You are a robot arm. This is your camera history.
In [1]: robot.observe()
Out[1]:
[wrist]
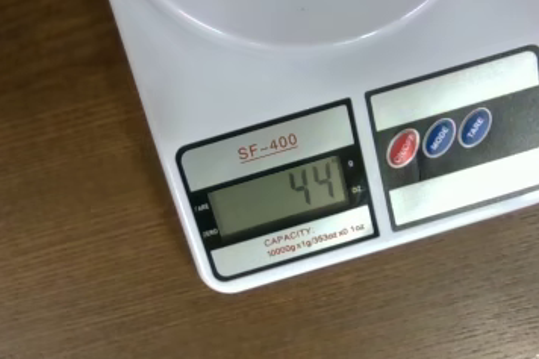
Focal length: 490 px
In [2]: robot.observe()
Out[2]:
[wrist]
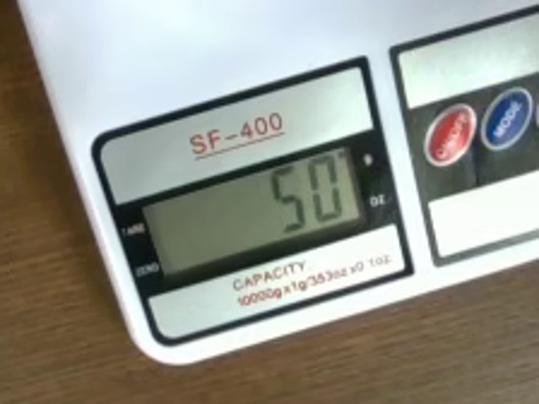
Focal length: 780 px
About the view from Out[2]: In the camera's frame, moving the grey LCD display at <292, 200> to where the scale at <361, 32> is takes 2 centimeters right, 4 centimeters up and 1 centimeter back.
